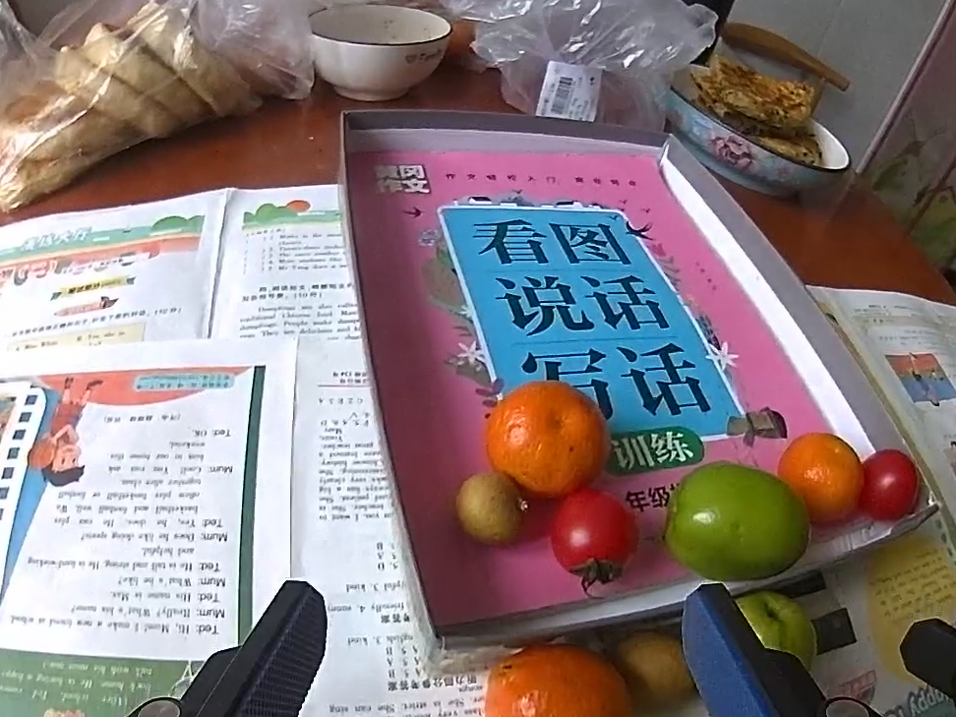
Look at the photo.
What's the distance to the small red tomato at <596, 529> from the camera position?

187mm

How far should the jaws open to grab the small red tomato at <596, 529>?

28mm

How far away from the viewer does the white bowl at <372, 49> sit?

348mm

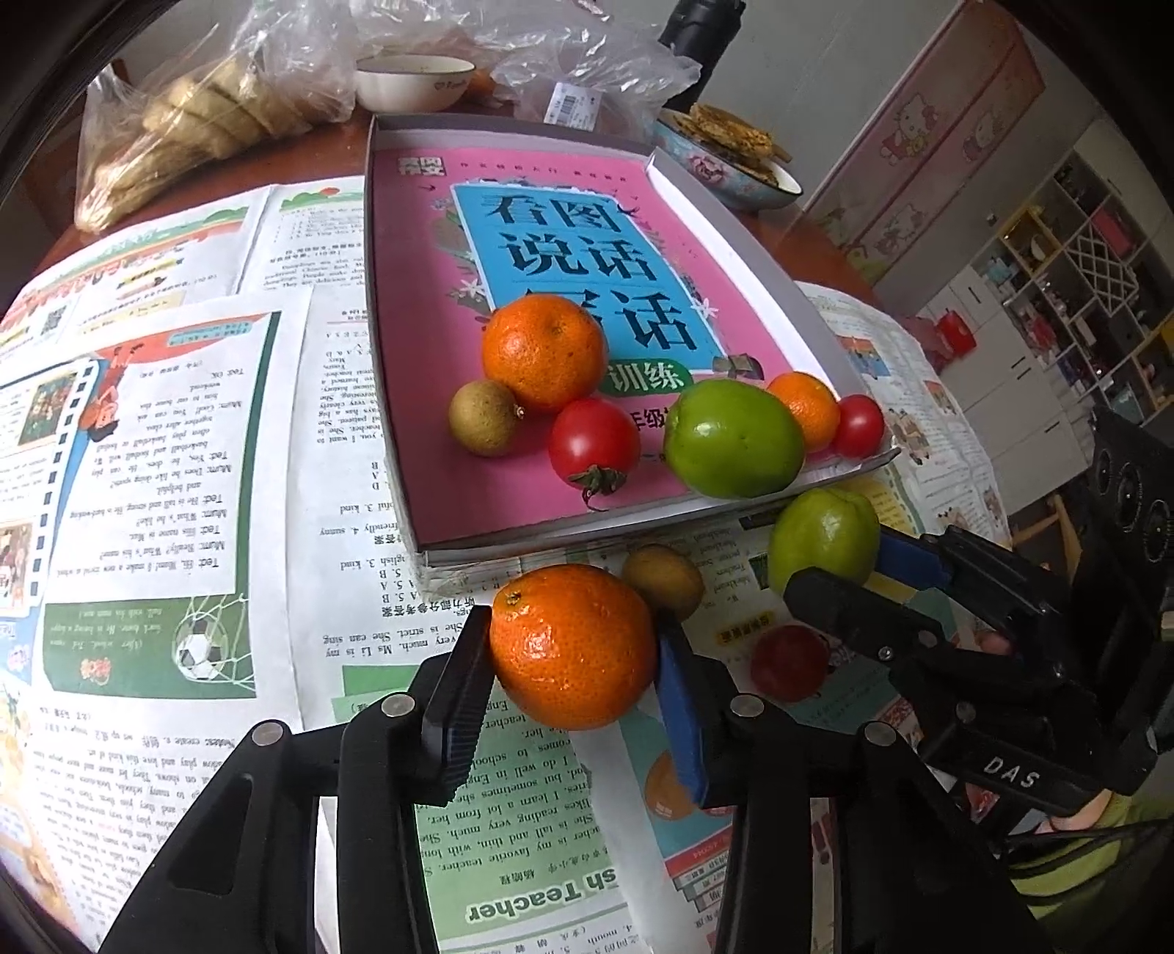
What's the distance to the orange at <572, 641> from the camera position?

96mm

How far should the jaws open to grab the orange at <572, 641>?

39mm

